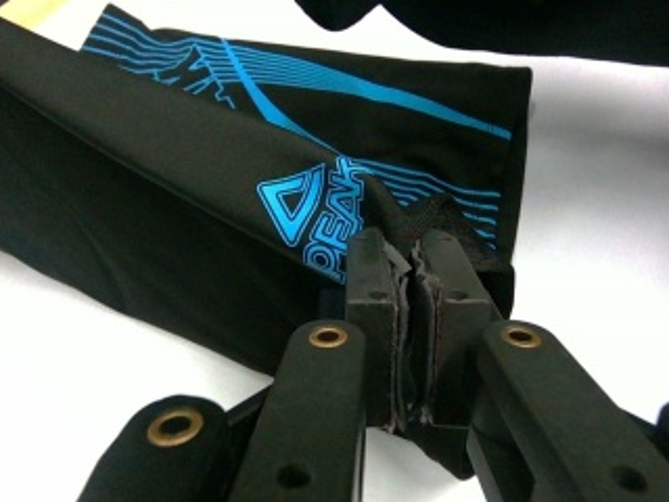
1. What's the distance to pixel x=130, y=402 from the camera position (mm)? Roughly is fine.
212 mm.
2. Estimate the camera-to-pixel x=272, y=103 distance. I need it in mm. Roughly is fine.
311 mm.
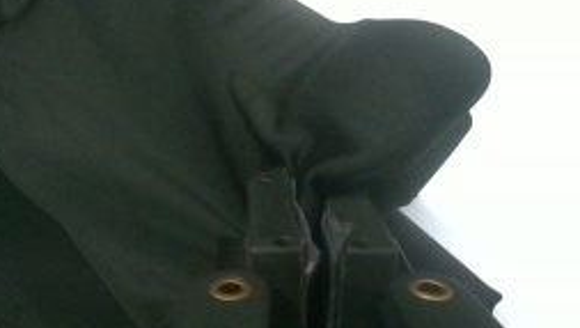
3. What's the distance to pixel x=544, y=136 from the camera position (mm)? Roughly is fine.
223 mm.
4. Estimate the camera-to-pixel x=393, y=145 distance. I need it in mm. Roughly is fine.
86 mm.
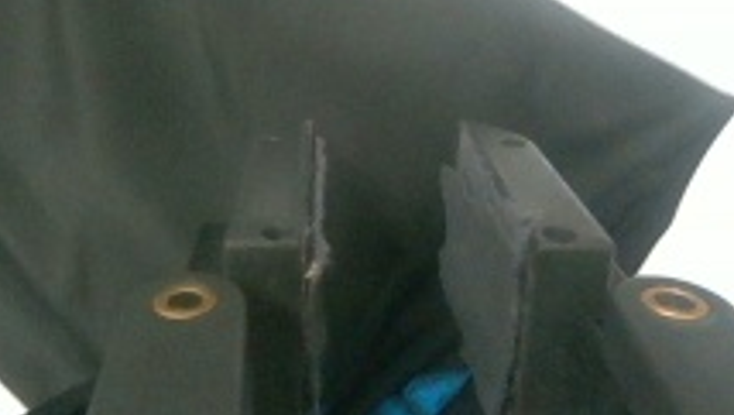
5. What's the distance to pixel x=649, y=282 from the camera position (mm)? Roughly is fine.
76 mm.
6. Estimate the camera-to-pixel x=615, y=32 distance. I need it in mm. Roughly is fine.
179 mm.
